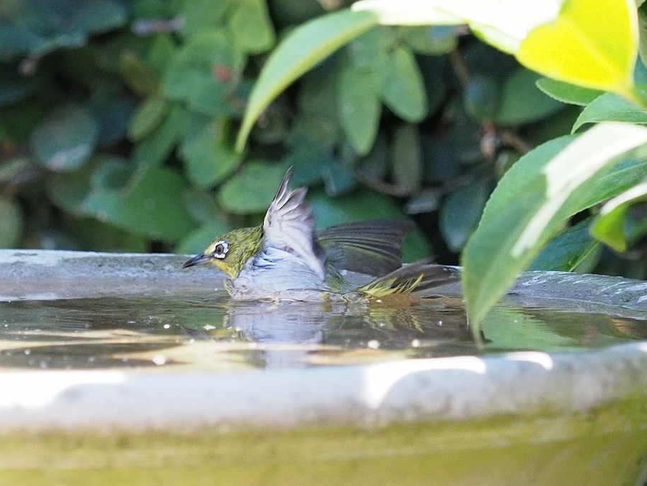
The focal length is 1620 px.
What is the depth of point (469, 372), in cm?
45.6
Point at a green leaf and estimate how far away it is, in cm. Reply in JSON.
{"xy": [539, 207], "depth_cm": 46.4}
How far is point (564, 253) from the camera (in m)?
0.651
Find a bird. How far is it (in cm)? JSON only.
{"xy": [316, 256], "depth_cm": 74.8}
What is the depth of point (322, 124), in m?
0.998
